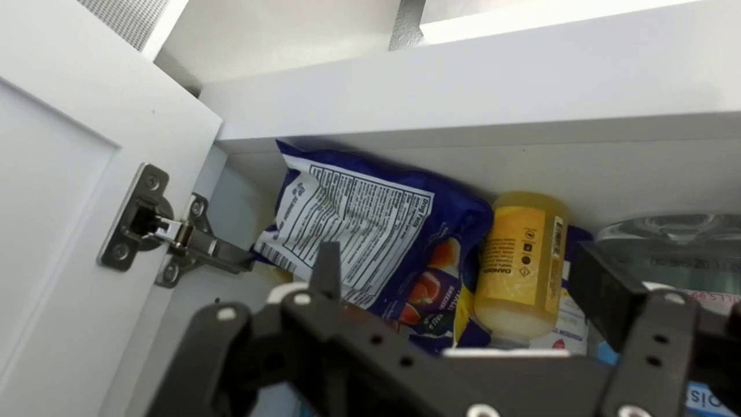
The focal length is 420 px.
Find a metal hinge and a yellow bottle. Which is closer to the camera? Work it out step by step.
Metal hinge: at (145, 229), depth ~ 26.2 cm
Yellow bottle: at (518, 288), depth ~ 23.7 cm
Comparison: 23.7 < 26.2
Closer to the camera: yellow bottle
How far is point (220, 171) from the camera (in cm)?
32.4
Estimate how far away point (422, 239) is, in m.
0.294
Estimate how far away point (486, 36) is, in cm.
22.5
